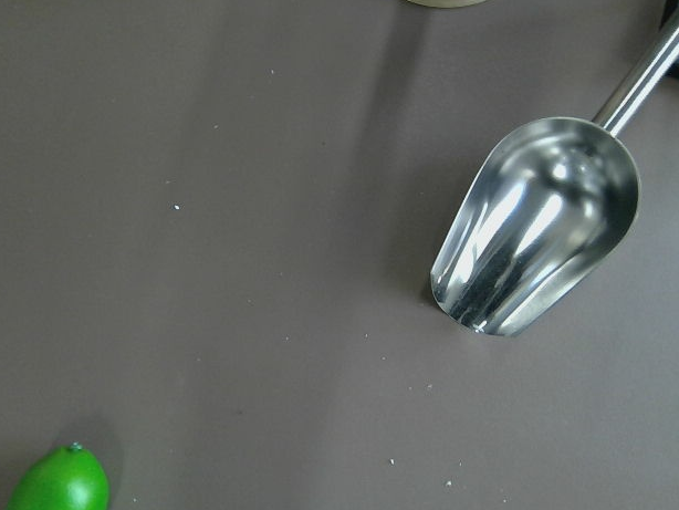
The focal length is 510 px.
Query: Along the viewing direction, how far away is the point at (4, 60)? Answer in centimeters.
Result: Its depth is about 37.4 cm.
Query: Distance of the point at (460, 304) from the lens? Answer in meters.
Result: The camera is 0.337 m from the point at (460, 304).
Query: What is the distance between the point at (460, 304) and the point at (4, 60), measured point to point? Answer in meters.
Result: Around 0.371 m.
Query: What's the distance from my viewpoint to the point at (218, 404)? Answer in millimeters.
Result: About 346 mm from the camera.
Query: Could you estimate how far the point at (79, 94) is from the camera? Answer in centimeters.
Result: Depth: 37.0 cm.
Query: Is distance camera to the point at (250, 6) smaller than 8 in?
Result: no
